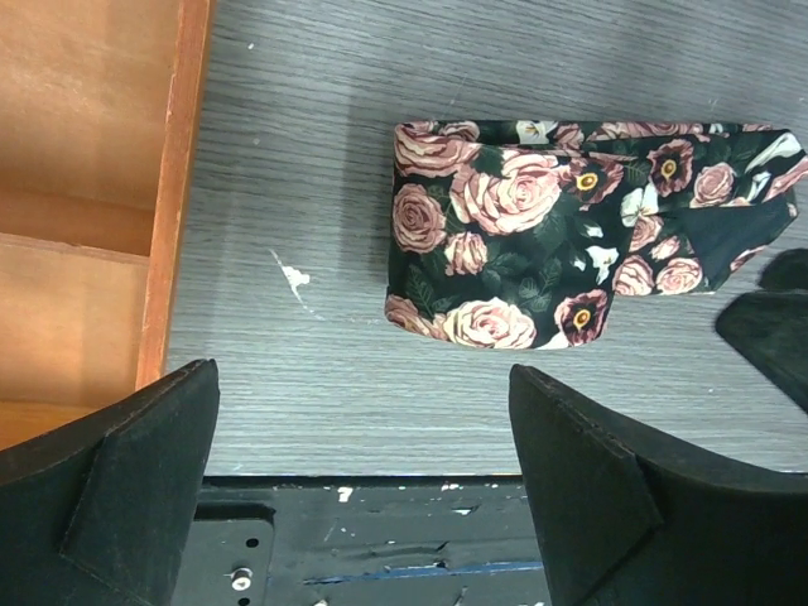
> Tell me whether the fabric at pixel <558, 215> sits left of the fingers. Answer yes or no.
No.
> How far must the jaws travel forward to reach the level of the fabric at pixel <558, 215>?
4.7 centimetres.
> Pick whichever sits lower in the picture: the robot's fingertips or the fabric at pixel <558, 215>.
The robot's fingertips.
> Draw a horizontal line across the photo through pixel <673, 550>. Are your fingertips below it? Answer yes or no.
No.
